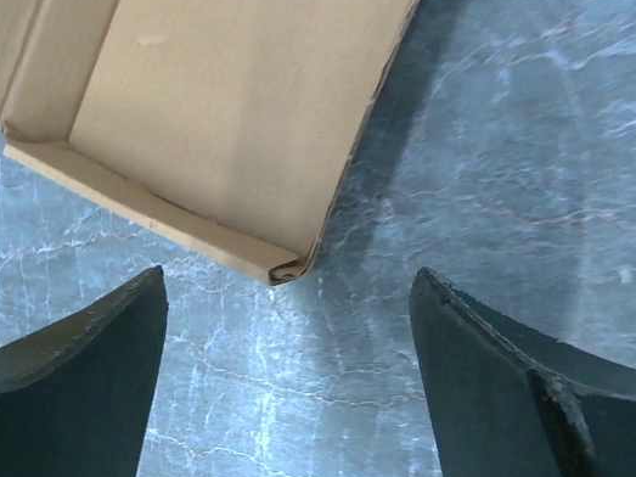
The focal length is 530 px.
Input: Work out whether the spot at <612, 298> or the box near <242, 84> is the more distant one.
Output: The box near <242, 84> sits farther back.
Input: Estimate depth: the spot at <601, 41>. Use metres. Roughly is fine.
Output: It's 0.17 metres away.
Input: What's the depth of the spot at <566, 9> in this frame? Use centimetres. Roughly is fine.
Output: Depth: 17 centimetres.
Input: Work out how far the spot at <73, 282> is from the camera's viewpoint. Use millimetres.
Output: It's about 230 millimetres away.
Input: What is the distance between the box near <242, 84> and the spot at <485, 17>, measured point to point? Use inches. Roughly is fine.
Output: roughly 4 inches
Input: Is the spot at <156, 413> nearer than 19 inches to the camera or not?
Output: Yes.
